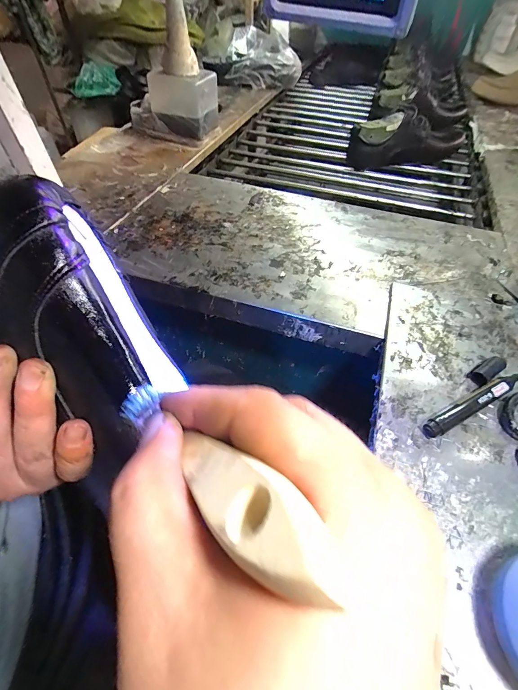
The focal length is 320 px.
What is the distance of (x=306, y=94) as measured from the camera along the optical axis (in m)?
1.124

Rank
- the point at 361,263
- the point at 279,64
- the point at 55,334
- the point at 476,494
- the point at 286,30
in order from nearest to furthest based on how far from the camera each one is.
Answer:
the point at 55,334
the point at 476,494
the point at 361,263
the point at 279,64
the point at 286,30

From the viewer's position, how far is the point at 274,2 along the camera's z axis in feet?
0.839

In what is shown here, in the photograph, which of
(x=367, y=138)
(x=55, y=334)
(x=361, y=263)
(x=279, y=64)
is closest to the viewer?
(x=55, y=334)

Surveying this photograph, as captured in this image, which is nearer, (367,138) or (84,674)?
(84,674)

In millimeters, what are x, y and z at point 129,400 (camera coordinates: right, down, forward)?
(-69, 30, 173)

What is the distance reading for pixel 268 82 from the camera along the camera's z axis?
3.500ft

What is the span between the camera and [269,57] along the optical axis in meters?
1.080

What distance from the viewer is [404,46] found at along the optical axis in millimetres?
1144

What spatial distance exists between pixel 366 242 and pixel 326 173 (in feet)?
1.269

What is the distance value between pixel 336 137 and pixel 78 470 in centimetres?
95.2

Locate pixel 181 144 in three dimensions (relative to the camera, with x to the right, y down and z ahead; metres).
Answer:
(-0.170, -0.440, 0.711)

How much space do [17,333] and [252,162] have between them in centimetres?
77.9

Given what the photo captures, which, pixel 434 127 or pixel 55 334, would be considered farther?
pixel 434 127

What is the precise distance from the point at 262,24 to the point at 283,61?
102.1 cm

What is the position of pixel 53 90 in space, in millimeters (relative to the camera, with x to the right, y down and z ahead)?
(-1259, -1556, 1986)

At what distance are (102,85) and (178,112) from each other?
162.0 centimetres

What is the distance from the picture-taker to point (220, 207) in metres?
0.554

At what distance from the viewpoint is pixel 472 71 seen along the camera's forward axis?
1.293 metres

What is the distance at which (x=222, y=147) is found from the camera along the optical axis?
85.4 cm

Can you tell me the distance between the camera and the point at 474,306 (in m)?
0.399

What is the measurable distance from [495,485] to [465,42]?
1.752 m

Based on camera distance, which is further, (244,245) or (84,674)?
(244,245)
